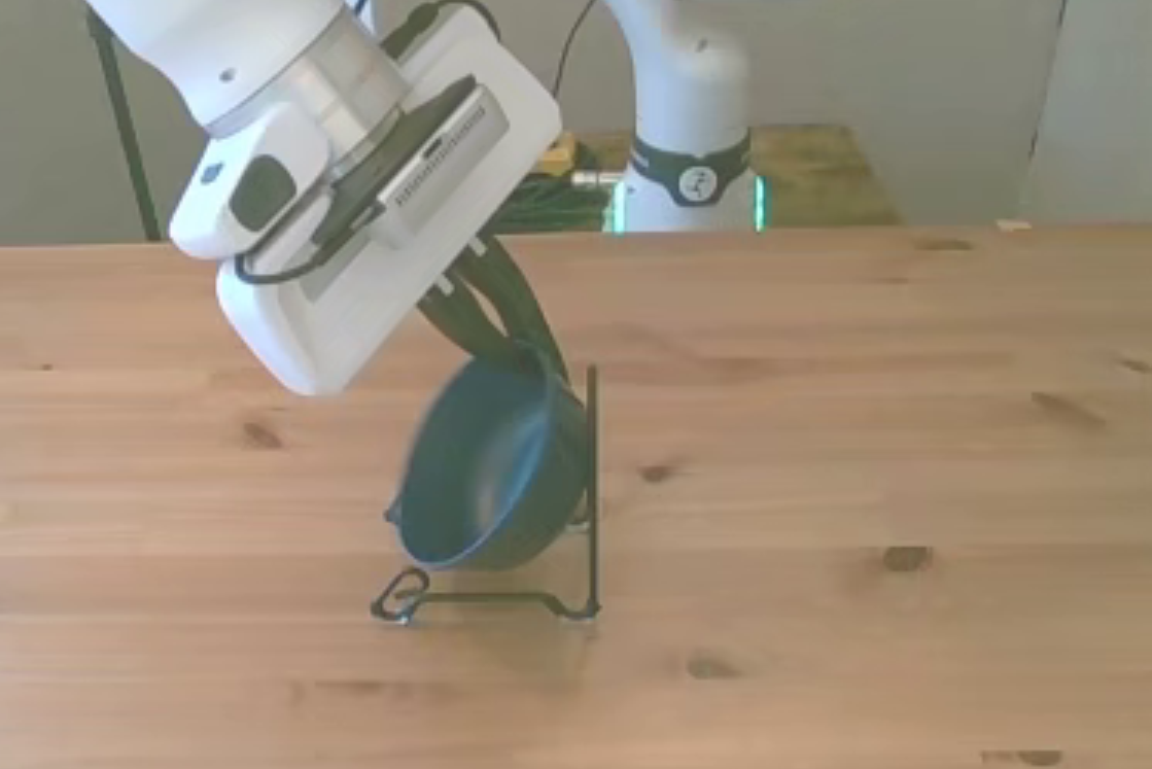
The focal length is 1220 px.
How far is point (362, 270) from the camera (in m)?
0.574
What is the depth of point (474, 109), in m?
0.607
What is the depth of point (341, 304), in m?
0.569
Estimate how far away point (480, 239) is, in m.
0.617
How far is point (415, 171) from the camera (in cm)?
59.1
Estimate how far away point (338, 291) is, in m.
0.568
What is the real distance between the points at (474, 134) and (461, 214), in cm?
4.1
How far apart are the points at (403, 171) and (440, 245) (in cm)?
4.0
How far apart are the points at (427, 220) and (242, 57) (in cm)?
12.1
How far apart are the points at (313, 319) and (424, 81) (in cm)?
12.9
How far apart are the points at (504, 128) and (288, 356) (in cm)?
16.3
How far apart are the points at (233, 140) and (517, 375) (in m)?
0.192
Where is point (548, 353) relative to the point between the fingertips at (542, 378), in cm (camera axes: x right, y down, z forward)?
0.3, -1.4, -1.2
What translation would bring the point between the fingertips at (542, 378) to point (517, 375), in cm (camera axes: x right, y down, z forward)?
-1.3, -0.2, -1.5
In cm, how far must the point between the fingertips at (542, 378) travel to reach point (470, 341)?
5.1
